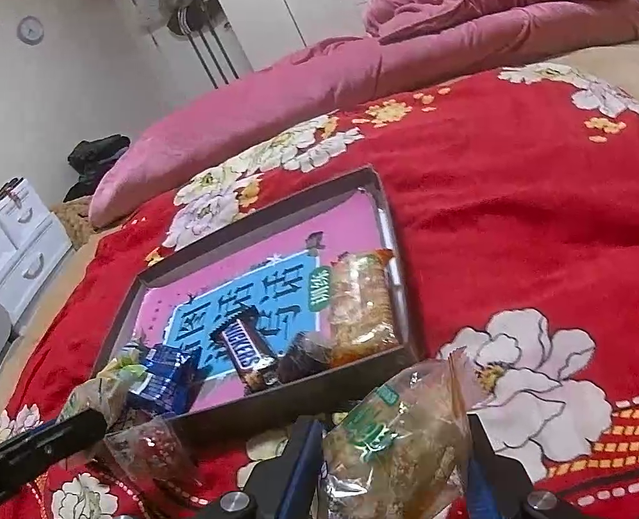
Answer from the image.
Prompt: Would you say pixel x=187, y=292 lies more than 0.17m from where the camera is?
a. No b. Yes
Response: b

